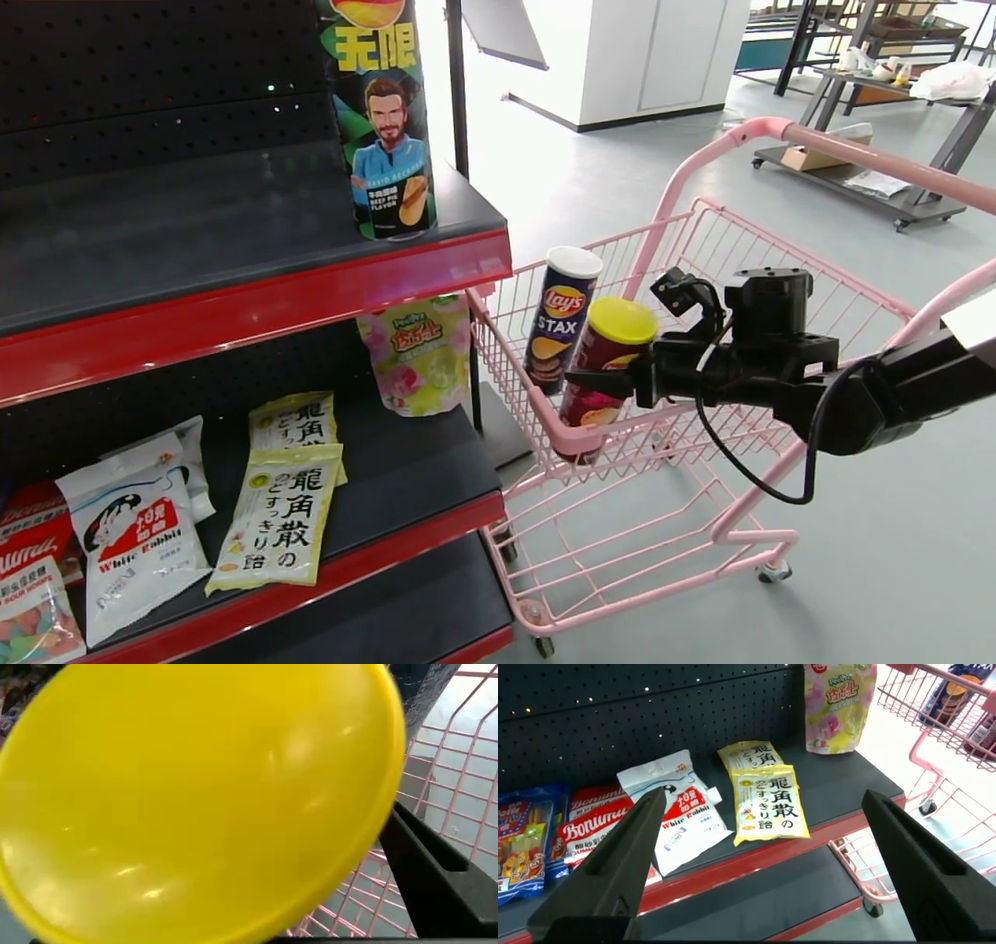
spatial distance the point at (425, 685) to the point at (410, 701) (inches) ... 0.4
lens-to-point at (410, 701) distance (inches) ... 4.6
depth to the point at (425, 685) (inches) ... 4.3
